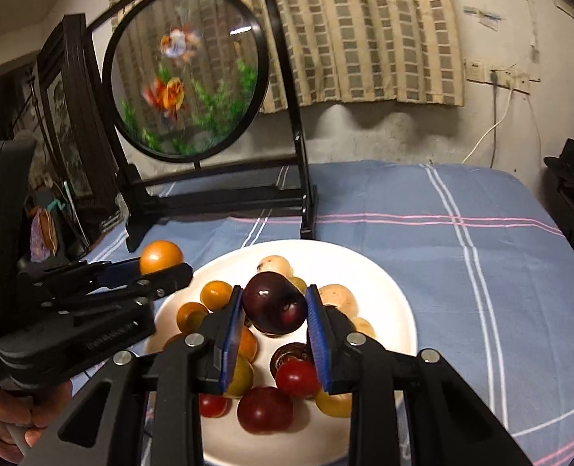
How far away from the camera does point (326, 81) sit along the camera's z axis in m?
0.785

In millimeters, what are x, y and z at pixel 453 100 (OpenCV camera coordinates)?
(547, -425, 585)

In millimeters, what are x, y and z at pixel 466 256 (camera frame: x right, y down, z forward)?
(218, 29, 243)

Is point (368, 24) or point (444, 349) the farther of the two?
point (368, 24)

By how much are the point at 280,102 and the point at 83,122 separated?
3.914ft

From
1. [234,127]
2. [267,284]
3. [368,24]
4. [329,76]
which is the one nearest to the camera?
[267,284]

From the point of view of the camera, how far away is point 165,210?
43.7 cm

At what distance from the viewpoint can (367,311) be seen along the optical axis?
0.225 m

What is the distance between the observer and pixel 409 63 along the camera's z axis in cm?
55.3

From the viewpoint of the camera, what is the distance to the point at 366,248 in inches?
11.84

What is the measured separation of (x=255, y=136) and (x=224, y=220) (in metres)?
0.690

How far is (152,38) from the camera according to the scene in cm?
24.4

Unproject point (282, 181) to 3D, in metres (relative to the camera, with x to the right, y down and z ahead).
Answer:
(-0.008, -0.107, 0.505)

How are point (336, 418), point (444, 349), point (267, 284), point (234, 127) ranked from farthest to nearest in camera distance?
point (234, 127), point (444, 349), point (336, 418), point (267, 284)

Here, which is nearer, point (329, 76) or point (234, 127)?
point (234, 127)

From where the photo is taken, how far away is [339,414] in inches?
5.59

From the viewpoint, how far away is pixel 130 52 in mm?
258

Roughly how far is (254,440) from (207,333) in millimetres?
141

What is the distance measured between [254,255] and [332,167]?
0.299 metres

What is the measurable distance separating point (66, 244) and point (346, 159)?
2087 mm

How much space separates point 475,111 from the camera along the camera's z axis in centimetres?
66.3

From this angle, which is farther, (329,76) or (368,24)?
(329,76)

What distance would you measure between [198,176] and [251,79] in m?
0.177
